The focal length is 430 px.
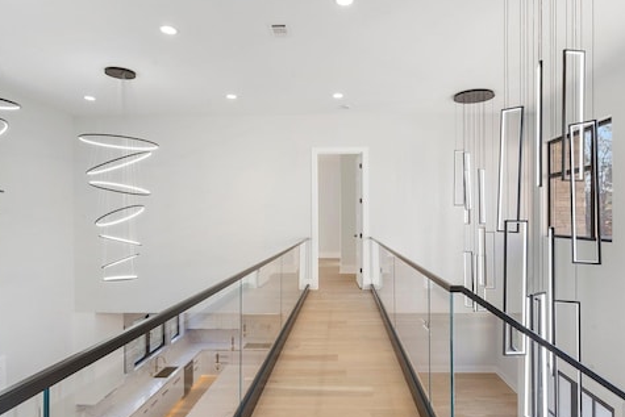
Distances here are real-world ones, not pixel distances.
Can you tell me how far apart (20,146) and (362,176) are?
557 cm

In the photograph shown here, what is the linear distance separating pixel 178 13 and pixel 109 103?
3809 millimetres

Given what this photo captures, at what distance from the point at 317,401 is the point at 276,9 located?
3512 mm

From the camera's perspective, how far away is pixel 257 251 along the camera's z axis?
7.99 metres

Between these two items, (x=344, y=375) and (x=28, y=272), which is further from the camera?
(x=28, y=272)

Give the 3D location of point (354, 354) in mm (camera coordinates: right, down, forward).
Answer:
(463, 1587, 4514)

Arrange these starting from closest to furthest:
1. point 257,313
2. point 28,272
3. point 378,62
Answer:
point 257,313, point 378,62, point 28,272

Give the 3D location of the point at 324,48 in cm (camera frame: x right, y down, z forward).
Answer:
(15, -180, 491)

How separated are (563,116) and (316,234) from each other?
5.55 meters

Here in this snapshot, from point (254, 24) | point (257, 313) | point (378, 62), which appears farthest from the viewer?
point (378, 62)

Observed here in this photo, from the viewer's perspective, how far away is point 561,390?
6.47m

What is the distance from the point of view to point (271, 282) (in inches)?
176

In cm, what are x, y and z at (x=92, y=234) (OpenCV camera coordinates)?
(-410, 51, 825)

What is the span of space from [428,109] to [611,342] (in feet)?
15.0

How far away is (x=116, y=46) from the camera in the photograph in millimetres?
4963

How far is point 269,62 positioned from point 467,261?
165 inches

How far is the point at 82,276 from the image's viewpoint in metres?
8.23

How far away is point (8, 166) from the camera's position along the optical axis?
22.0 feet

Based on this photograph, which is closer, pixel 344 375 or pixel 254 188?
pixel 344 375

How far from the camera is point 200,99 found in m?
7.09

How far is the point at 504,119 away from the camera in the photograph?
3384mm

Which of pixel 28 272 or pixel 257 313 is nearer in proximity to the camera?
pixel 257 313

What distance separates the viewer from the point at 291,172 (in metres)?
8.05
